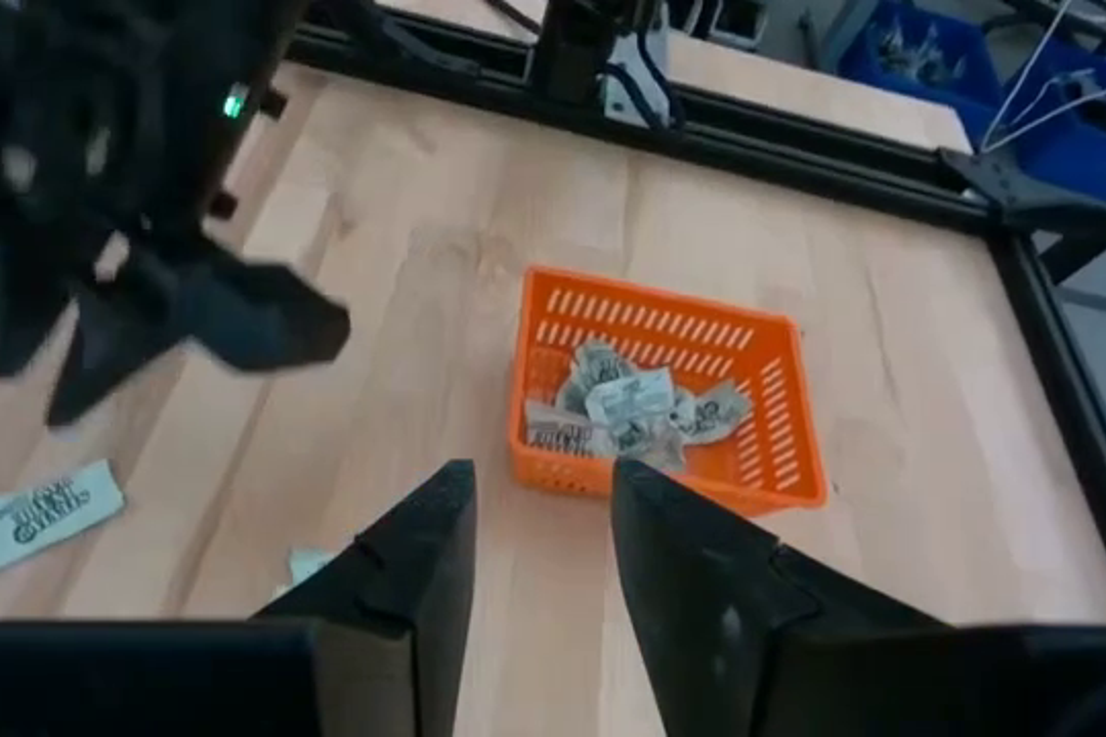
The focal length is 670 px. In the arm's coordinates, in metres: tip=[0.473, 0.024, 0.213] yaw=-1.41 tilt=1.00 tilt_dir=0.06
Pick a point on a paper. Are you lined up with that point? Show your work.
Paper: pixel (25, 521)
Going straight down, the gripper lands at: (422, 709)
Error right in the image: about -0.180 m
Error up in the image: about 0.067 m
Image right, in the arm's axes = (cos(yaw), sin(yaw)) = (cos(-1.41), sin(-1.41)) = (0.160, -0.987)
Image up, in the arm's axes = (-sin(yaw), cos(yaw)) = (0.987, 0.160)
Move = error right * image right + error up * image up = -0.180 * (0.160, -0.987) + 0.067 * (0.987, 0.160) = (0.037, 0.188) m
New position = tip + move = (0.473, 0.024) + (0.037, 0.188) = (0.510, 0.212) m
Length of the move = sqrt(0.037^2 + 0.188^2) = 0.192 m
Lined up (within 0.02 m)? 0.192 >= 0.02, so no
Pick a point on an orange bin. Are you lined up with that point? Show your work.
Orange bin: pixel (715, 340)
Going straight down, the gripper lands at: (422, 709)
Error right in the image: about 0.151 m
Error up in the image: about 0.184 m
Image right, in the arm's axes = (cos(yaw), sin(yaw)) = (cos(-1.41), sin(-1.41)) = (0.160, -0.987)
Image up, in the arm's axes = (-sin(yaw), cos(yaw)) = (0.987, 0.160)
Move = error right * image right + error up * image up = 0.151 * (0.160, -0.987) + 0.184 * (0.987, 0.160) = (0.206, -0.120) m
New position = tip + move = (0.473, 0.024) + (0.206, -0.120) = (0.679, -0.096) m
Length of the move = sqrt(0.206^2 + (-0.120)^2) = 0.238 m
Lined up (within 0.02 m)? 0.238 >= 0.02, so no
